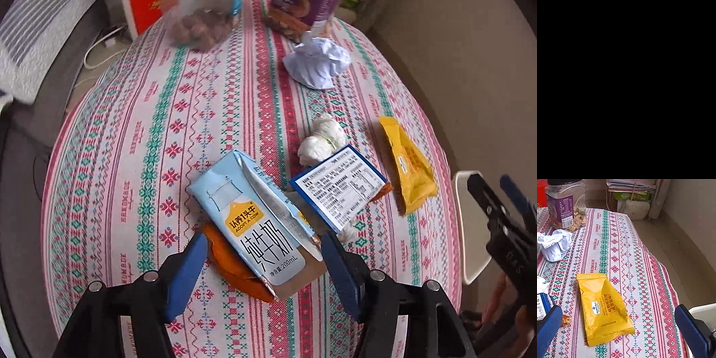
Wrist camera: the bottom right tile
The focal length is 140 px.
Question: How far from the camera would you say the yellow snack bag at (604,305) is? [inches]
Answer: 9.2 inches

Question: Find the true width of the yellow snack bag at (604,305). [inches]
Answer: 2.8 inches

